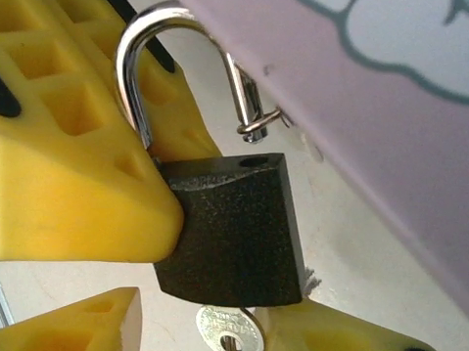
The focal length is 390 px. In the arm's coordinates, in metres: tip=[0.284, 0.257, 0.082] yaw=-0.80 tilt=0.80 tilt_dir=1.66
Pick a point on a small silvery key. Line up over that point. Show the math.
Small silvery key: pixel (224, 328)
Where the gripper would land: (305, 258)
Offset right in the image ~ 0.009 m (measured parallel to the ground, though from here the point appears left of the landing spot)
Offset up in the image ~ -0.002 m
Image right, in the arm's axes = (cos(yaw), sin(yaw)) = (cos(-0.80), sin(-0.80)) = (0.697, -0.717)
Image up, in the arm's axes = (-sin(yaw), cos(yaw)) = (0.717, 0.697)
Move = offset right * image right + offset up * image up = 0.009 * (0.697, -0.717) + (-0.002) * (0.717, 0.697) = (0.005, -0.008) m
New position = tip + move = (0.284, 0.257) + (0.005, -0.008) = (0.289, 0.249) m
Length of the move = sqrt(0.005**2 + (-0.008)**2) = 0.009 m
Lined up already (within 0.02 m)? 0.009 < 0.02, so yes
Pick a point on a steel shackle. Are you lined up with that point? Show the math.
Steel shackle: pixel (126, 63)
Where the gripper would land: (305, 258)
Offset right in the image ~ 0.001 m
Offset up in the image ~ 0.054 m
Image right, in the arm's axes = (cos(yaw), sin(yaw)) = (cos(-0.80), sin(-0.80)) = (0.697, -0.717)
Image up, in the arm's axes = (-sin(yaw), cos(yaw)) = (0.717, 0.697)
Move = offset right * image right + offset up * image up = 0.001 * (0.697, -0.717) + 0.054 * (0.717, 0.697) = (0.039, 0.037) m
New position = tip + move = (0.284, 0.257) + (0.039, 0.037) = (0.323, 0.294) m
Length of the move = sqrt(0.039**2 + 0.037**2) = 0.054 m
Lined up (within 0.02 m)? 0.054 >= 0.02, so no
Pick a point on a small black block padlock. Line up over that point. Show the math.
Small black block padlock: pixel (232, 233)
Where the gripper would land: (305, 258)
Offset right in the image ~ 0.020 m (measured parallel to the ground, though from here the point appears left of the landing spot)
Offset up in the image ~ 0.022 m
Image right, in the arm's axes = (cos(yaw), sin(yaw)) = (cos(-0.80), sin(-0.80)) = (0.697, -0.717)
Image up, in the arm's axes = (-sin(yaw), cos(yaw)) = (0.717, 0.697)
Move = offset right * image right + offset up * image up = 0.020 * (0.697, -0.717) + 0.022 * (0.717, 0.697) = (0.030, 0.001) m
New position = tip + move = (0.284, 0.257) + (0.030, 0.001) = (0.314, 0.258) m
Length of the move = sqrt(0.030**2 + 0.001**2) = 0.030 m
Lined up already (within 0.02 m)? 0.030 >= 0.02, so no
